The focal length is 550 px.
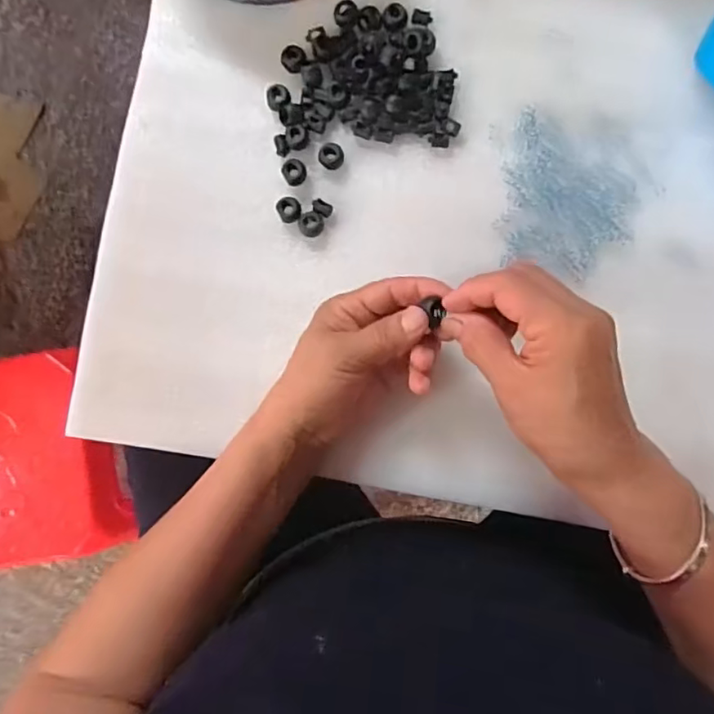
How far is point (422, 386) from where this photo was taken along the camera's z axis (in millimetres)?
327

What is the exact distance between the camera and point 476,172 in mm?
384

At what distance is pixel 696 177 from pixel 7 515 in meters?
0.769

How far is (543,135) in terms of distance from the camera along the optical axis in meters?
0.379

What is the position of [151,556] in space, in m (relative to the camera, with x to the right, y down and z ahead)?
(-0.130, 0.126, 0.347)

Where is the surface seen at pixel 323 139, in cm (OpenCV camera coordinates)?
(-2.4, -15.5, 39.3)

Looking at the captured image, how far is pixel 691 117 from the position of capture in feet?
1.217

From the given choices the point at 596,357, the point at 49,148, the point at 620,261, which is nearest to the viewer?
the point at 596,357

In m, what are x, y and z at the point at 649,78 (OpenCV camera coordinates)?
(0.201, -0.191, 0.378)

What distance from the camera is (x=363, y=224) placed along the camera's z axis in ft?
1.284

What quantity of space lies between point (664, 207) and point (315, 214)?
0.767 ft

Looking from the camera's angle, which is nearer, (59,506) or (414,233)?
(414,233)

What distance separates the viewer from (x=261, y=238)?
0.390m

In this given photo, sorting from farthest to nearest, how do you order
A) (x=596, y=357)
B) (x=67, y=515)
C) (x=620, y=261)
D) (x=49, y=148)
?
(x=49, y=148) > (x=67, y=515) > (x=620, y=261) > (x=596, y=357)

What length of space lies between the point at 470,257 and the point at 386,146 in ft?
0.324

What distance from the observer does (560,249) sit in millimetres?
372

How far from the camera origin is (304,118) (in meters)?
0.388

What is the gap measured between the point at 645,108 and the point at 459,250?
15.7cm

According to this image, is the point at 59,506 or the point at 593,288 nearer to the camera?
the point at 593,288

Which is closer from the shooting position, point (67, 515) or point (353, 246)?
point (353, 246)

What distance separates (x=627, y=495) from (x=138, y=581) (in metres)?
0.290

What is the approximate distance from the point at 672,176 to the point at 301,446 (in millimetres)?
304

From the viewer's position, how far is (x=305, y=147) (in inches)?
15.42
